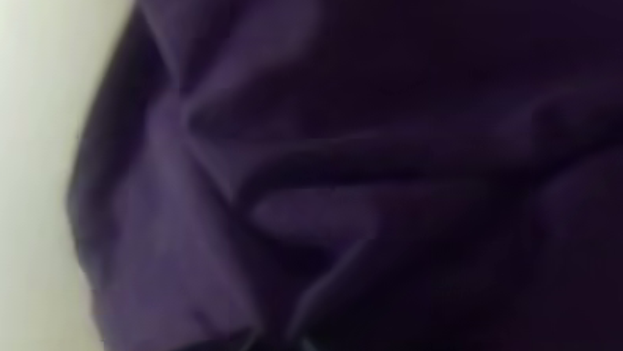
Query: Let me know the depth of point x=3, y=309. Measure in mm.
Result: 253 millimetres
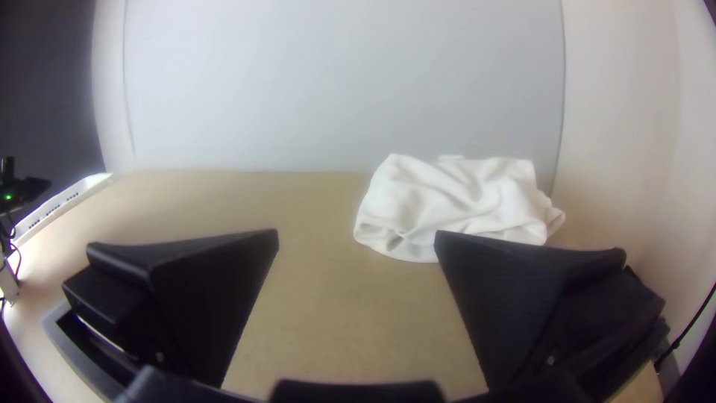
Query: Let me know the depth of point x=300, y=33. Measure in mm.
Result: 633 millimetres
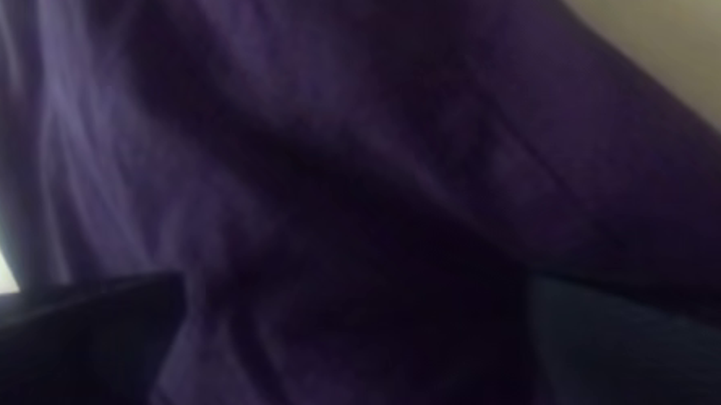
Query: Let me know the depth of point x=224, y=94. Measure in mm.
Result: 107 millimetres
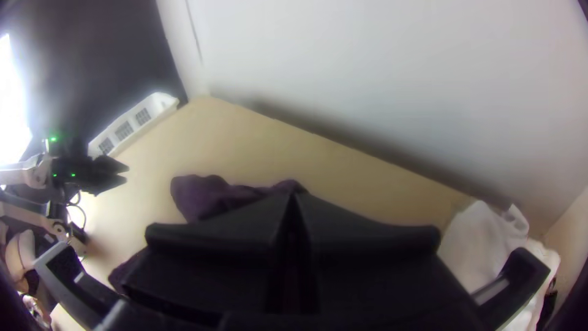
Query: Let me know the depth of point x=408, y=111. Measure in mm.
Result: 508 millimetres
